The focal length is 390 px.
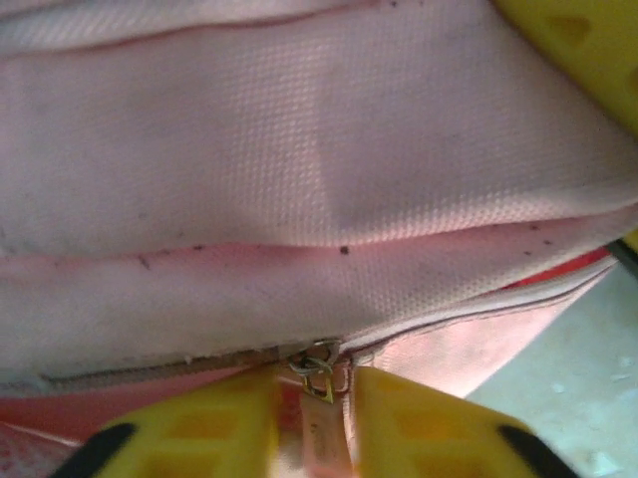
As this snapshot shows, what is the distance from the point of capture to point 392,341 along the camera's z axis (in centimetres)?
8.9

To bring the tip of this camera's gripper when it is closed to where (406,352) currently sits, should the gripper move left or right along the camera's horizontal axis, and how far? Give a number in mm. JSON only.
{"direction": "right", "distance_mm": 22}

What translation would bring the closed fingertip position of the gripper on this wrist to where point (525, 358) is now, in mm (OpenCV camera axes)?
(114, 28, 116)

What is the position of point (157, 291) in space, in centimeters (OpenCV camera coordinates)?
(-2.8, 0.9, 7.0)

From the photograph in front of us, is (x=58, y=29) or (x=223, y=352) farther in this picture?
(x=223, y=352)

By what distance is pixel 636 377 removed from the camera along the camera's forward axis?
218 mm

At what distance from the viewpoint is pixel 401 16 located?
6.0 cm

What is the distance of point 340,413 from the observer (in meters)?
0.08

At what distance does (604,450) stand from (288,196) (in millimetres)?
240

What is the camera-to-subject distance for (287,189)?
0.06 meters

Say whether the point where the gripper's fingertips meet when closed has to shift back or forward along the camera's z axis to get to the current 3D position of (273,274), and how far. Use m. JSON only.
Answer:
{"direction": "back", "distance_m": 0.023}

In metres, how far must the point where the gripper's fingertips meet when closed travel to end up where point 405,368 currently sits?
0.02

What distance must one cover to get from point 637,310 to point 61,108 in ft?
0.96

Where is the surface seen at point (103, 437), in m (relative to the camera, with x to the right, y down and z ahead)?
(-0.033, 0.031, 0.061)

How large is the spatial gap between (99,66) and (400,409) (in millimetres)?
78

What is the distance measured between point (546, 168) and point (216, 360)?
6.9 centimetres

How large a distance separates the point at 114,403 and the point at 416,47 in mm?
98

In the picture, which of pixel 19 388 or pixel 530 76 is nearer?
pixel 530 76

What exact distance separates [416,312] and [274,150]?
3.9 centimetres

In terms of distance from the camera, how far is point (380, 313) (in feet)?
0.24

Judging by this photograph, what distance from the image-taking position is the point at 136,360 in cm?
7.7

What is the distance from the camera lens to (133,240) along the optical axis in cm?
6.6

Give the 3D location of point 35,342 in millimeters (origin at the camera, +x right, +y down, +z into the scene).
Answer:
(-52, 19, 73)

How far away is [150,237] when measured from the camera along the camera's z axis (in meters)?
0.07
